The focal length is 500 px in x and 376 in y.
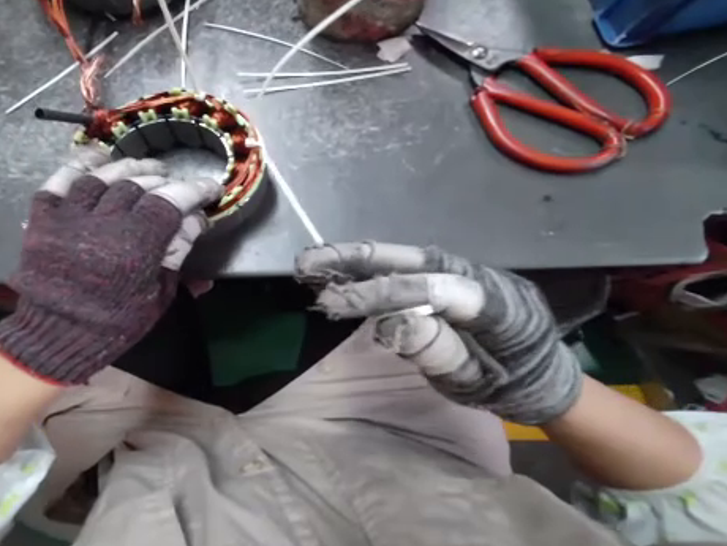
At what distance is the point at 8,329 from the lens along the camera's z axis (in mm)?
217

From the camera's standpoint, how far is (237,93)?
351mm

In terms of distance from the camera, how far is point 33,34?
334 mm

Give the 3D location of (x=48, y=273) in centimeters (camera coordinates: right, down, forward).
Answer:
(-15.0, 0.0, 21.1)

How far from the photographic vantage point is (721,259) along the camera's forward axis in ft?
2.23

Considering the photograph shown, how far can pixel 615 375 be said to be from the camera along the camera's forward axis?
3.933 feet

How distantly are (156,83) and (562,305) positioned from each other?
0.75 m

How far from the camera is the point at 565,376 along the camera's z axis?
0.883ft

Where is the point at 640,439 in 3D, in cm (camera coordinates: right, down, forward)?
(12.8, 10.7, 29.2)

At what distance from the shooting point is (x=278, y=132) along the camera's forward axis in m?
0.35

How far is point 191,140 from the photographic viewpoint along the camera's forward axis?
0.33 meters

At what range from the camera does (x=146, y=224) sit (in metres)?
0.22

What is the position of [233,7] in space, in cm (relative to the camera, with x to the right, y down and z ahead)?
(-9.9, -26.7, 36.4)
